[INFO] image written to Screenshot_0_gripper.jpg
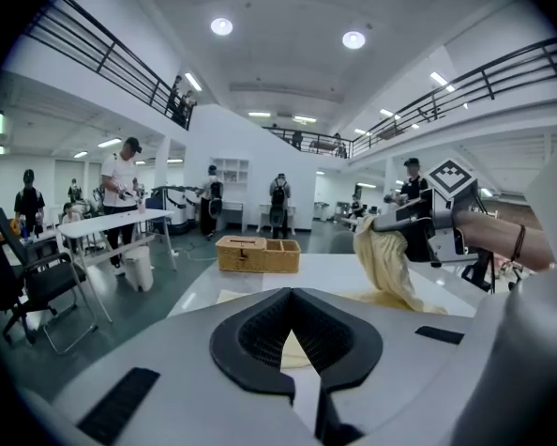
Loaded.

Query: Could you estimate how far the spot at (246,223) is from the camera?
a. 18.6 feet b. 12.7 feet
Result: b
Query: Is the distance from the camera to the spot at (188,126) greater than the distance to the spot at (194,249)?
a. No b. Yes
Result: b
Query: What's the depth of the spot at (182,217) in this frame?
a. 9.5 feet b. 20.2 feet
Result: a
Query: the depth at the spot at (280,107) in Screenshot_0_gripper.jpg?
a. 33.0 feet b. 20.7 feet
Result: b
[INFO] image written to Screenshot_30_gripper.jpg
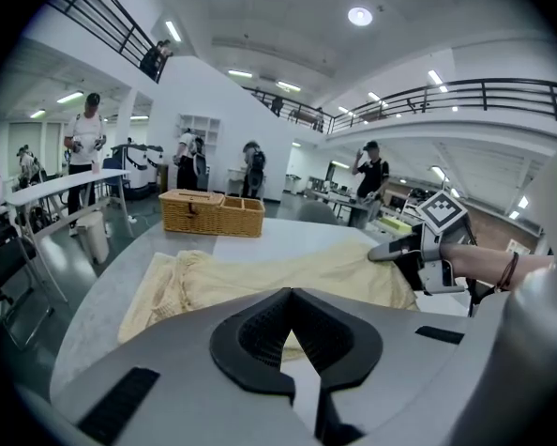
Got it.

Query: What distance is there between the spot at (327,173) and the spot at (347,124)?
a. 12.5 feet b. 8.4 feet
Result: b
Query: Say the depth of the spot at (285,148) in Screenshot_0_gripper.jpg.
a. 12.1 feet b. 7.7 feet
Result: a
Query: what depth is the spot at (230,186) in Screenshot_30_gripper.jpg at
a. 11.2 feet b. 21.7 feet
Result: a
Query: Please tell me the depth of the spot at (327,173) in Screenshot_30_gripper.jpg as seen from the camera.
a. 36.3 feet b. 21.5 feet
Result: b
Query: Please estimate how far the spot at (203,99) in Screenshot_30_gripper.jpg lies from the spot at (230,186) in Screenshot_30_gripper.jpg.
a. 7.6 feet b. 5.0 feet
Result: a
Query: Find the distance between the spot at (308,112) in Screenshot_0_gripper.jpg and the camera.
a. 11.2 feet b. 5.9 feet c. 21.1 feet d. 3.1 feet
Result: c
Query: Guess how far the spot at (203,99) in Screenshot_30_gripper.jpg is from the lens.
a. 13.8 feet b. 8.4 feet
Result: b
